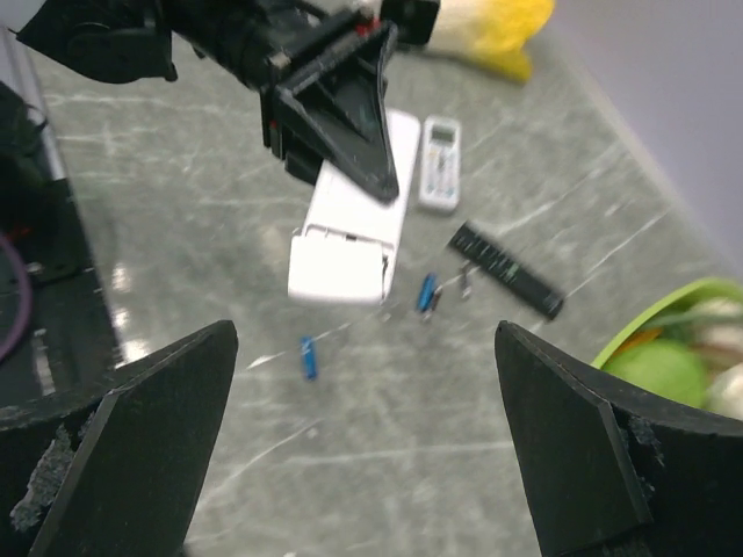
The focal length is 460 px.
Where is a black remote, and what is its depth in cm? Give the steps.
Location: (481, 250)
Edges: (456, 233), (560, 310)
Size in pixels = √((560 − 456)² + (310 − 233)²) = 129 px
Physical size ≈ 14.9 cm
Distance = focal length × physical size ÷ size in pixels = 460 × 14.9 ÷ 129 = 53.1 cm
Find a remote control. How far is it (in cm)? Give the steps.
Location: (437, 194)
Edges: (422, 163), (459, 164)
Size in pixels = √((459 − 422)² + (164 − 163)²) = 37 px
Physical size ≈ 4.7 cm
Distance = focal length × physical size ÷ size in pixels = 460 × 4.7 ÷ 37 = 58.4 cm
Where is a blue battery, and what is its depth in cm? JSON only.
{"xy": [308, 345], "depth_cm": 46.5}
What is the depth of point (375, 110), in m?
0.276
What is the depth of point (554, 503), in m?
0.100
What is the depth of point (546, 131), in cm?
65.3
